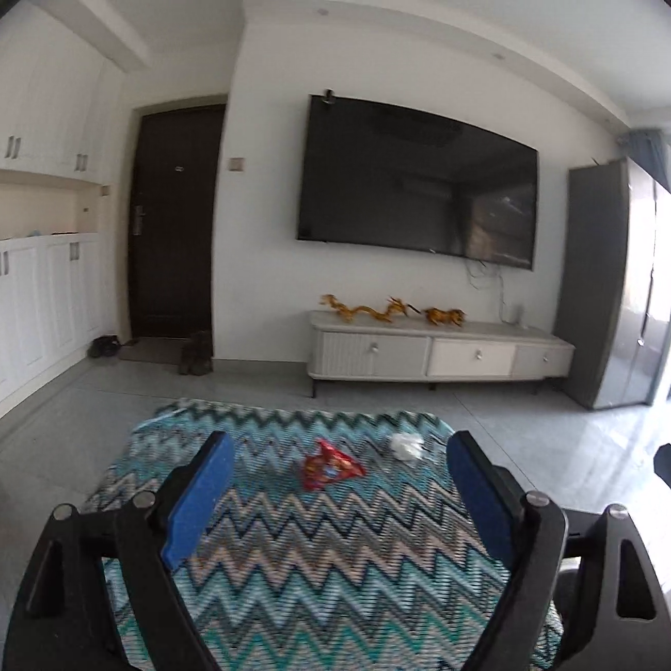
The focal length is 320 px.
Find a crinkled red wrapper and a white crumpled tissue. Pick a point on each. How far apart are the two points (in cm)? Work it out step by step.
Crinkled red wrapper: pixel (326, 464), depth ~ 42.8 cm
White crumpled tissue: pixel (408, 445), depth ~ 50.3 cm
Difference across the image ~ 13.1 cm
Depth difference = 50.3 - 42.8 = 7.5 cm
Straight-line distance = sqrt(difference across the image**2 + depth difference**2) = sqrt(13.1**2 + 7.5**2) = 15.1 cm
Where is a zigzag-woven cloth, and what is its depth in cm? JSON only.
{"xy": [293, 541], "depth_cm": 33.3}
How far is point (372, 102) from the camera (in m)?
1.403
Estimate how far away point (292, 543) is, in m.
0.329
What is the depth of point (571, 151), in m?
1.610
